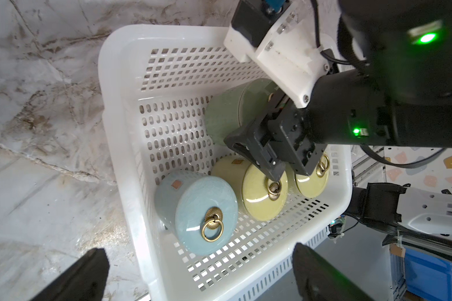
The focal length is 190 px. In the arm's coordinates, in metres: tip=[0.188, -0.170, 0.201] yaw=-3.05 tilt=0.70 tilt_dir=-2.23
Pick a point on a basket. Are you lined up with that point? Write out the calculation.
Basket: at (118, 152)
Where the gripper would land, going straight down: (151, 209)
Offset right in the picture ≈ -0.028 m
Offset up in the picture ≈ 0.047 m
Picture right, in the arm's axes = (cos(yaw), sin(yaw)) = (cos(-3.05), sin(-3.05)) = (-0.996, -0.091)
Picture up, in the arm's axes = (-sin(yaw), cos(yaw)) = (0.091, -0.996)
Move = offset right × picture right + offset up × picture up = -0.028 × (-0.996, -0.091) + 0.047 × (0.091, -0.996) = (0.032, -0.044) m
New position = tip + move = (0.188, -0.170) + (0.032, -0.044) = (0.220, -0.214) m
Length of the move = √(0.032² + (-0.044)²) = 0.054 m
Lined up (within 0.02 m)? 0.054 ≥ 0.02, so no
